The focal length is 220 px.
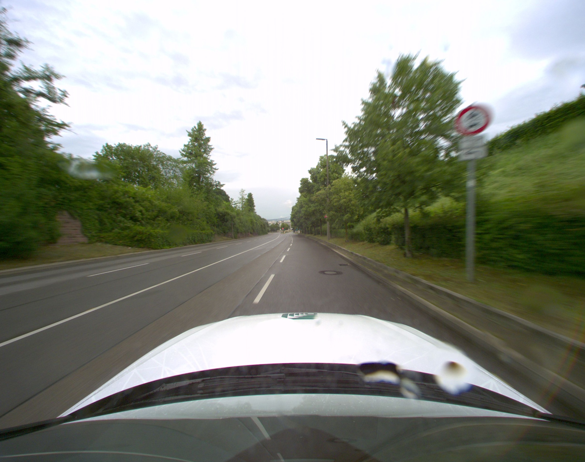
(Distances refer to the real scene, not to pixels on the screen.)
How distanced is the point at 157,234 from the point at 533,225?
20.3 m

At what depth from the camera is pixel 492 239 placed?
5.09m

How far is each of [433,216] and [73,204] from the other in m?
19.4

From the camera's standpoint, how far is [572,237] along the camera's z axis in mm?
3592

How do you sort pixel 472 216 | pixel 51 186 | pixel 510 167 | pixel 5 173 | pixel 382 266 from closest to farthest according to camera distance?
1. pixel 472 216
2. pixel 382 266
3. pixel 5 173
4. pixel 51 186
5. pixel 510 167

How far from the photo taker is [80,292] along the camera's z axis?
5.53m

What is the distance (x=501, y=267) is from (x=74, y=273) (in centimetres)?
1313

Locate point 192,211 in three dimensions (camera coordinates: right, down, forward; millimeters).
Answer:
(-10989, -1852, 23028)

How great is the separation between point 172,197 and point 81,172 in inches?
302

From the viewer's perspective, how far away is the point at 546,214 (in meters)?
3.67

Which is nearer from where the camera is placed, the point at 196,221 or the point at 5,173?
the point at 5,173

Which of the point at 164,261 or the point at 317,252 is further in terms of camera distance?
the point at 317,252

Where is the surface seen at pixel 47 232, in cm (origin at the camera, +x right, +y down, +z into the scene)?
(-1206, 13, 1060)

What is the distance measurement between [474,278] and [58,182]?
20377 millimetres

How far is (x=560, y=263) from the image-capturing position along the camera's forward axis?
12.5 feet

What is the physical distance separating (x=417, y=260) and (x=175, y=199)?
82.1 ft

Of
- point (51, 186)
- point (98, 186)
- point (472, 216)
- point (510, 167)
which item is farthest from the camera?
point (98, 186)

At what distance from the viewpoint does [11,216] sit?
846 centimetres

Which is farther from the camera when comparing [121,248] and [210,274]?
[121,248]

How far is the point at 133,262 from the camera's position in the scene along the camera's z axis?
10987mm

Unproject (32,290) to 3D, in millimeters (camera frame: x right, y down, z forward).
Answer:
(-6971, 1592, 5775)

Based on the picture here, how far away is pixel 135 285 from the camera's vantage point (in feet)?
20.7

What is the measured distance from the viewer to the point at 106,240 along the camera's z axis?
15.1 metres
